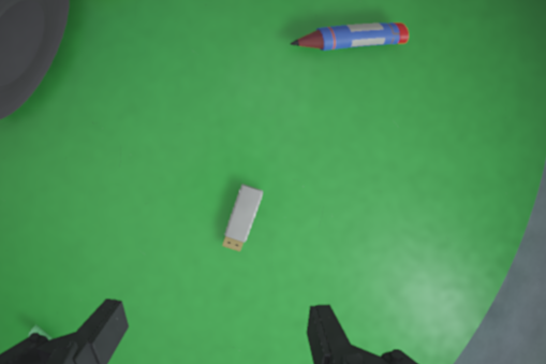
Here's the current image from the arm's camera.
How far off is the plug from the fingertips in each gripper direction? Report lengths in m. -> right: 0.009 m; up: 0.013 m; forward: 0.102 m
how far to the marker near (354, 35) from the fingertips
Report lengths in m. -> 0.199 m
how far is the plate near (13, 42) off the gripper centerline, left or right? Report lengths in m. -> left: 0.207 m
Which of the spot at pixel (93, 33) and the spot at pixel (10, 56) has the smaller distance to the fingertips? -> the spot at pixel (93, 33)
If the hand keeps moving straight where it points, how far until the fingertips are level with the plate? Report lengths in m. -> 0.106 m
